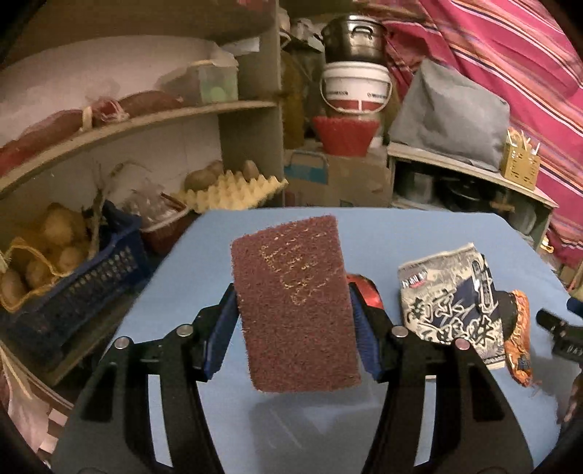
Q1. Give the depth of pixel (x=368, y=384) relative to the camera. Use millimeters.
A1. Approximately 154 millimeters

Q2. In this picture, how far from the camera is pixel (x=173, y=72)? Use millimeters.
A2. Approximately 399 millimeters

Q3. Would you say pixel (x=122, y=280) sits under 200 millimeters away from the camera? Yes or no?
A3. No

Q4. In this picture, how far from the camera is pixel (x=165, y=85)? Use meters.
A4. Approximately 0.426 meters

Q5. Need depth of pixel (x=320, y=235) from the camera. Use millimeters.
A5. Approximately 96 millimeters

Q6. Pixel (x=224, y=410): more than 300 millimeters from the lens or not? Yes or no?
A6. No

